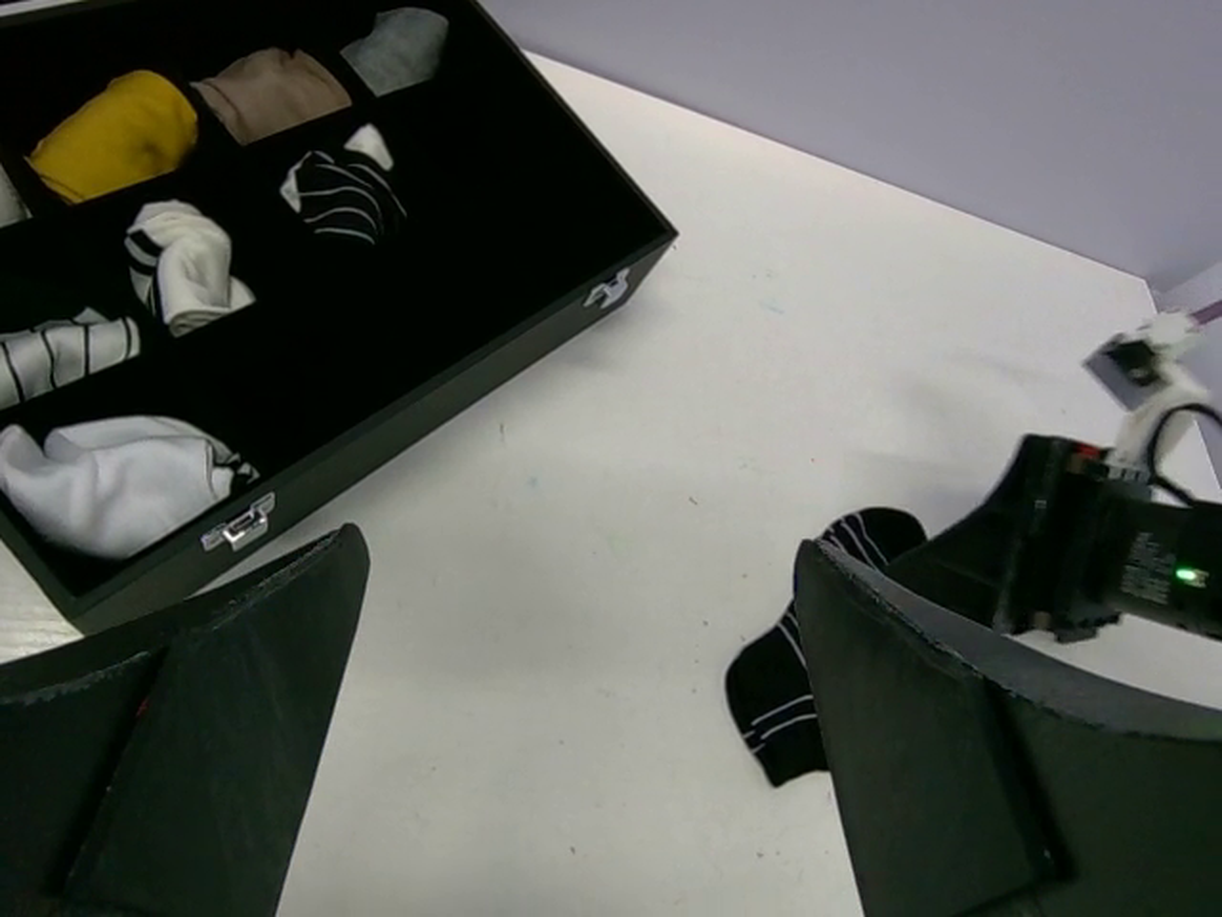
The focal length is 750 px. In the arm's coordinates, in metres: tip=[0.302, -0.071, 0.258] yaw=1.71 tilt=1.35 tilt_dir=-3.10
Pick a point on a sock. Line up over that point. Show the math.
Sock: pixel (180, 249)
Going straight down, the gripper lands at: (380, 707)
Gap right in the image ~ -0.127 m
Gap up in the image ~ 0.189 m
Image right, in the arm's axes = (cos(yaw), sin(yaw)) = (cos(1.71), sin(1.71)) = (-0.139, 0.990)
Image up, in the arm's axes = (-sin(yaw), cos(yaw)) = (-0.990, -0.139)
Move = gap right * image right + gap up * image up = -0.127 * (-0.139, 0.990) + 0.189 * (-0.990, -0.139) = (-0.169, -0.152) m
New position = tip + move = (0.302, -0.071) + (-0.169, -0.152) = (0.133, -0.223) m
Distance to move = sqrt((-0.169)**2 + (-0.152)**2) = 0.227 m
Lined up already (within 0.02 m)? 0.227 >= 0.02, so no
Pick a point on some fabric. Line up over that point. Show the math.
Fabric: pixel (134, 132)
Going straight down, the gripper lands at: (380, 707)
Gap right in the image ~ -0.161 m
Gap up in the image ~ 0.247 m
Image right, in the arm's axes = (cos(yaw), sin(yaw)) = (cos(1.71), sin(1.71)) = (-0.139, 0.990)
Image up, in the arm's axes = (-sin(yaw), cos(yaw)) = (-0.990, -0.139)
Move = gap right * image right + gap up * image up = -0.161 * (-0.139, 0.990) + 0.247 * (-0.990, -0.139) = (-0.222, -0.194) m
New position = tip + move = (0.302, -0.071) + (-0.222, -0.194) = (0.080, -0.265) m
Distance to move = sqrt((-0.222)**2 + (-0.194)**2) = 0.295 m
Lined up already (within 0.02 m)? 0.295 >= 0.02, so no
